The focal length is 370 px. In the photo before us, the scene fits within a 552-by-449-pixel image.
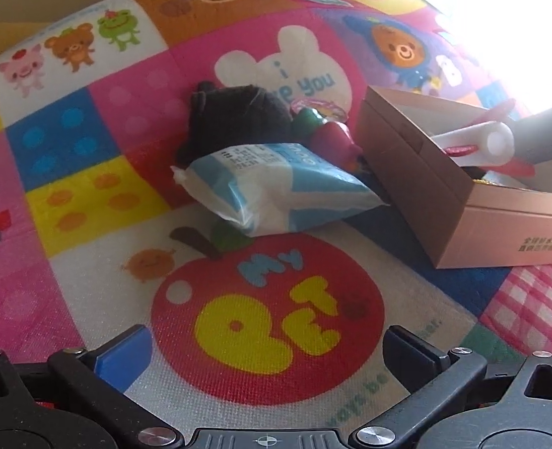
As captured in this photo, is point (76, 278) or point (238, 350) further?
point (76, 278)

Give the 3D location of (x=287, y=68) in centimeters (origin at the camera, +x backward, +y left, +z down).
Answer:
(-39.3, -1.4, -17.6)

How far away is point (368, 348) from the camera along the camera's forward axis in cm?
18.3

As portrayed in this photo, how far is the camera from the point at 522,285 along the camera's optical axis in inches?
9.22

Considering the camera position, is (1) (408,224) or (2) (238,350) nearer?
(2) (238,350)

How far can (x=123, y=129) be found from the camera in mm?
329

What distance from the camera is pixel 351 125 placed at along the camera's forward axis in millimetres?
405

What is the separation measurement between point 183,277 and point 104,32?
0.314 metres

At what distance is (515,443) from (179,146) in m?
0.332

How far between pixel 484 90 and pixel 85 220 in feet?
1.889

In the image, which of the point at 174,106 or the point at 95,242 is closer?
the point at 95,242

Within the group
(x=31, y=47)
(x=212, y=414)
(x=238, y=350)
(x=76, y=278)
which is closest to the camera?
(x=212, y=414)

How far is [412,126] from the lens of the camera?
27.0 centimetres

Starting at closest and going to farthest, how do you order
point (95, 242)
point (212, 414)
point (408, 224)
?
1. point (212, 414)
2. point (95, 242)
3. point (408, 224)

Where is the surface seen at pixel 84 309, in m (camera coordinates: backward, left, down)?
(-0.180, 0.104, 0.046)

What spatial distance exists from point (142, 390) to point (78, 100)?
301 mm

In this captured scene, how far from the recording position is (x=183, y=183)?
0.811ft

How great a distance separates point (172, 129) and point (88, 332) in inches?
9.08

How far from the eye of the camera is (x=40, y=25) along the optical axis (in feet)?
2.054

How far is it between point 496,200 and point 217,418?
0.204 m

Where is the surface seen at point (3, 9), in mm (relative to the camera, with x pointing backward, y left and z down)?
(-676, 730, -598)

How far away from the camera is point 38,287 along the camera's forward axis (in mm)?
187

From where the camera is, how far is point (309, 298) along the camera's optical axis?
20.8 centimetres
